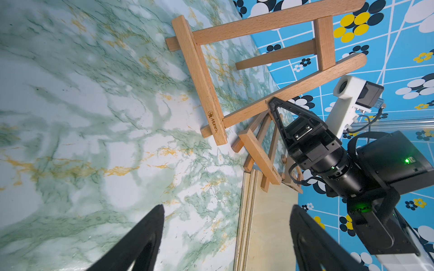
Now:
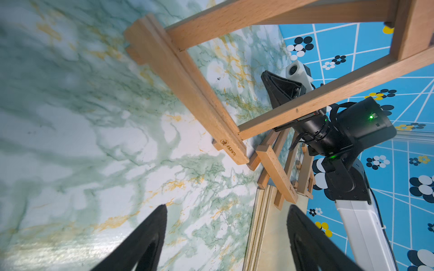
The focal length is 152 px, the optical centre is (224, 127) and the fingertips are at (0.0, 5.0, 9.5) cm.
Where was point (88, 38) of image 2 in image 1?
[103, 32]
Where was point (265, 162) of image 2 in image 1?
[251, 149]
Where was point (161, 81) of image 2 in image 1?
[155, 67]
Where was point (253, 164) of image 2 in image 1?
[236, 147]
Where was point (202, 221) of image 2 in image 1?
[193, 189]
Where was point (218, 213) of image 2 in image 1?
[208, 186]
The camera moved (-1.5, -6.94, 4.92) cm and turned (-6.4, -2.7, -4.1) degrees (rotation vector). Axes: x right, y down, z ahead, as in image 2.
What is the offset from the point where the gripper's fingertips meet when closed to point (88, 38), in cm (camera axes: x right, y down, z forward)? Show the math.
Same point in image 1: (103, 32)
Lens distortion: small, but non-square pixels can throw off triangulation
Depth by eye ≈ 13.0 cm
Right of the camera ≈ -11.7 cm
Down from the camera ≈ -7.2 cm
Offset = (right, down, depth) - fingertips = (-11.7, -7.2, 13.0) - (0.0, 5.0, 9.5) = (-11.7, -12.2, 3.5) cm
If I closed now, would that point be between the fingertips? no
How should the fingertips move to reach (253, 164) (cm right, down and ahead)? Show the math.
Same point in image 1: (236, 147)
Lens distortion: small
With the camera's turn undone = (236, 147) rotated by (6.4, 2.7, 4.1) degrees = (242, 131)
Shift in y = 131 - 164 = -33 px
Pixels from centre = 131 - 127 = 4 px
Depth = (focal length · move down - pixels from centre · move ahead) / shift = (152 · (-6.94) - 4 · 4.92) / (-33) = (-1054.88 - 19.68) / (-33) = -1074.56 / (-33) = 32.6 cm
Right of the camera ≈ 6.2 cm
Down from the camera ≈ 7.4 cm
Offset = (right, down, depth) - fingertips = (6.2, 7.4, 32.6) - (0.0, 5.0, 9.5) = (6.2, 2.4, 23.1) cm
If I closed now, would that point be between the fingertips? no
